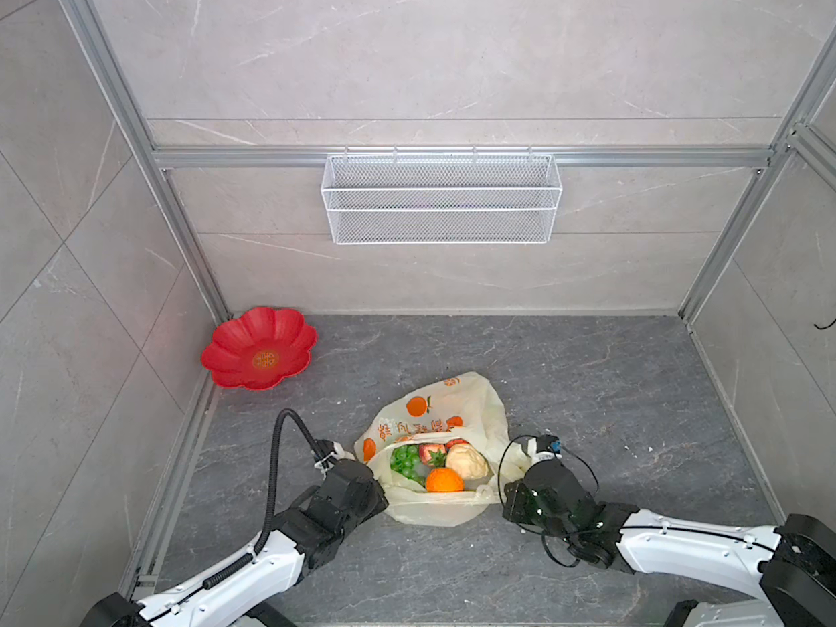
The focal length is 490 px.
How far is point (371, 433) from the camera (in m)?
0.923
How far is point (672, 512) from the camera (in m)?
0.913
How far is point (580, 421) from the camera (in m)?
1.034
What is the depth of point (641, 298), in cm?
124.1
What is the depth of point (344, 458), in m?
0.701
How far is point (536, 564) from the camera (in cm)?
85.3
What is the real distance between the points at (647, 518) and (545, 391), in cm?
49.3
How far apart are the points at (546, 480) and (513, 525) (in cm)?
26.5
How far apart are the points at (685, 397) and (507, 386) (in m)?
0.392
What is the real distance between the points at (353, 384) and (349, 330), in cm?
16.2
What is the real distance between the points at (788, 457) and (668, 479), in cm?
23.1
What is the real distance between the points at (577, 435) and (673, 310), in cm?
50.1
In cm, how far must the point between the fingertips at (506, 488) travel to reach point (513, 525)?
7.4
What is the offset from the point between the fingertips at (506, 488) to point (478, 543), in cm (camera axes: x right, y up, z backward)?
-5.1, -9.6, 1.3
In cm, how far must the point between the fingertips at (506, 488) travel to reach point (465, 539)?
11.8
